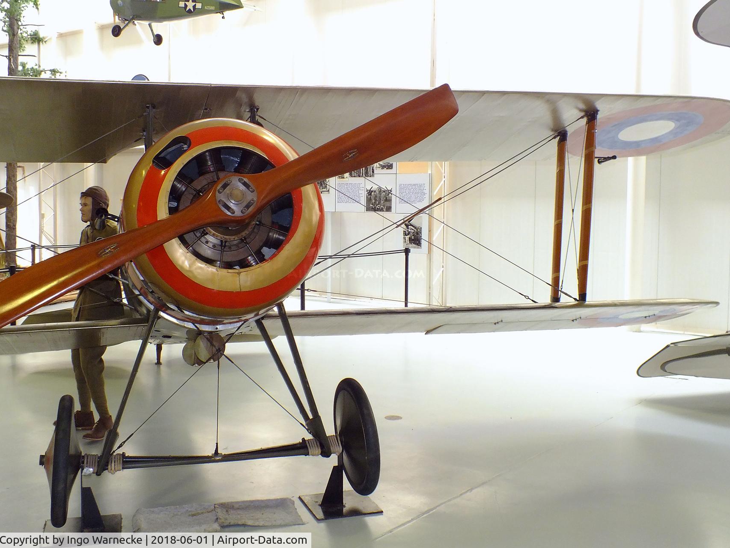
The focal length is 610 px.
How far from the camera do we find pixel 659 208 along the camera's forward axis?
8.83 m

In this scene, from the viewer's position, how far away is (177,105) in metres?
3.19

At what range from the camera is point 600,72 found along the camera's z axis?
903 centimetres

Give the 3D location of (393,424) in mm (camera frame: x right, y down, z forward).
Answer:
(201, 1075, 4371)

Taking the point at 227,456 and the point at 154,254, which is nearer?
the point at 154,254

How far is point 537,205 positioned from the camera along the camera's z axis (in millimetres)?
9526

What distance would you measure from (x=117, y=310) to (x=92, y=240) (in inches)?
20.2

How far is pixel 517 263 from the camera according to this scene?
400 inches

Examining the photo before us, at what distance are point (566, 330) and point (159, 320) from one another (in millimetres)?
6800

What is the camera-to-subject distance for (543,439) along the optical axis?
160 inches

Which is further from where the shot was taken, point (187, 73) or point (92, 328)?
point (187, 73)

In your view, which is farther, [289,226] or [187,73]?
[187,73]

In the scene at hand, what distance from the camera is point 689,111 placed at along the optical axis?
12.7ft

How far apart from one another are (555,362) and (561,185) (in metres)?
2.87

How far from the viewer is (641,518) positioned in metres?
2.95

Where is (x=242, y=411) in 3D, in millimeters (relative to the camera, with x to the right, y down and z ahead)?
(-940, 1058, 4701)

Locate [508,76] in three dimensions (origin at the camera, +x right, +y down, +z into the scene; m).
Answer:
(2.28, -3.13, 9.72)

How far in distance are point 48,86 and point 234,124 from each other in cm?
107

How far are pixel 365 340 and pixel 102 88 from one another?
538 cm

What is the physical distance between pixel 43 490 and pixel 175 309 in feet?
4.97

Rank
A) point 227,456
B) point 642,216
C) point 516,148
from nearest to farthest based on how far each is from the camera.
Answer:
point 227,456
point 516,148
point 642,216

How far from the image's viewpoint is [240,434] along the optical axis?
414 centimetres

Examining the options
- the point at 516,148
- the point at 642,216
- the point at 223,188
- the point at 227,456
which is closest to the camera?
the point at 223,188
